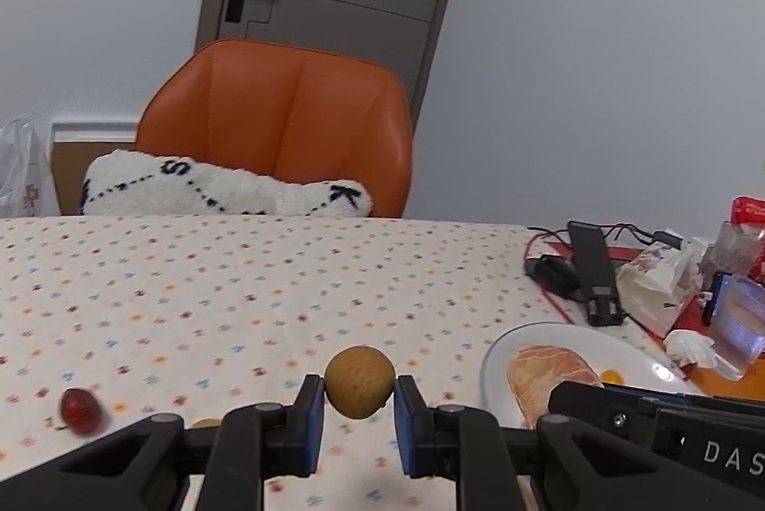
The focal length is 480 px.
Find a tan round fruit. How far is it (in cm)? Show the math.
Position in the image: (357, 376)
Edges: (338, 354), (380, 407)
Span in pixels = sqrt((380 - 338)^2 + (407 - 354)^2) = 68 px
Physical span ≈ 2.3 cm
Depth = focal length * physical span / span in pixels = 480 * 2.3 / 68 = 16.2 cm
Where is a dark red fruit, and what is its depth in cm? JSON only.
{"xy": [80, 410], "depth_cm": 21.3}
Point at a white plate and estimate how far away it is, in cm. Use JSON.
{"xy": [606, 353], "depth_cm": 34.6}
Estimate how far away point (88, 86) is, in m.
1.315
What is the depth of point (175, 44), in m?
1.365
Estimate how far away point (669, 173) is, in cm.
86.4
